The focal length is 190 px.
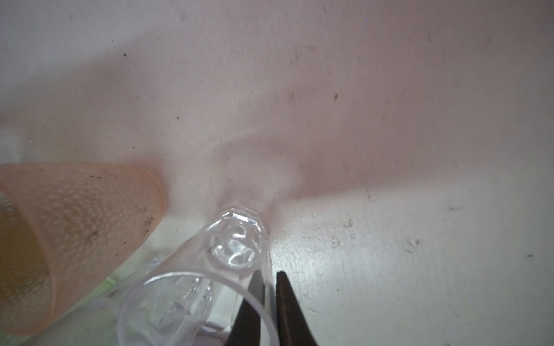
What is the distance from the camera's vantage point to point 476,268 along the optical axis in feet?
0.39

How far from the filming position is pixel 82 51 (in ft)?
0.49

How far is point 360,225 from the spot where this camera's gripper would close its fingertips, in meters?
0.07

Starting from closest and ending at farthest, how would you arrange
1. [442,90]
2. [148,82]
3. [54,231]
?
[54,231] < [442,90] < [148,82]

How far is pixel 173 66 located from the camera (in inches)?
5.38

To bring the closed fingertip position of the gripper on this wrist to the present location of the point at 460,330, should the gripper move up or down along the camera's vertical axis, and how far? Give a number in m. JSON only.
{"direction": "down", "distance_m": 0.046}

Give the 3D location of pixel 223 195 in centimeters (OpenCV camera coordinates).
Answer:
(-3.3, 1.6, 14.4)

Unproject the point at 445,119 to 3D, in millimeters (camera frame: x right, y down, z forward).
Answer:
(102, -28, 111)

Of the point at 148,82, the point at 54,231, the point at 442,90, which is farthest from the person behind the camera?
the point at 148,82

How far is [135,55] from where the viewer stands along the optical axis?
14.1cm

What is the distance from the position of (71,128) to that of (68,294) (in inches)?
5.36

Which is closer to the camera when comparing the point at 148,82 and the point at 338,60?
the point at 338,60

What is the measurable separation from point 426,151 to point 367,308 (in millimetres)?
107

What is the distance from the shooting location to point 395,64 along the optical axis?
11.1cm

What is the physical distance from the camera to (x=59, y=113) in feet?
0.54

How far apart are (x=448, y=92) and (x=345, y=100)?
0.179 ft

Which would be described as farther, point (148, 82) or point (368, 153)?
point (148, 82)

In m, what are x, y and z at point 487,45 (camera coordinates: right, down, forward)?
(0.115, -0.062, 0.101)

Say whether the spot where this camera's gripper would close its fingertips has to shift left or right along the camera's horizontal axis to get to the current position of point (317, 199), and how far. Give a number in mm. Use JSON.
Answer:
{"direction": "right", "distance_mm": 33}

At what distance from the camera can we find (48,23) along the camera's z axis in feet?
0.50

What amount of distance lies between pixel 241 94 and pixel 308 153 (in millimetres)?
58

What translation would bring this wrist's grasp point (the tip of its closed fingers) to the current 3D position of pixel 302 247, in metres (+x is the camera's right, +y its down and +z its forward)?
(0.024, 0.000, 0.044)

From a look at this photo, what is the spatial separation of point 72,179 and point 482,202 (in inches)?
8.82

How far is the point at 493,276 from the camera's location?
11.8 centimetres

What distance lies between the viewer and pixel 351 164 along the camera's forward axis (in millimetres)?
123

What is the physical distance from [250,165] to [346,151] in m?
0.07
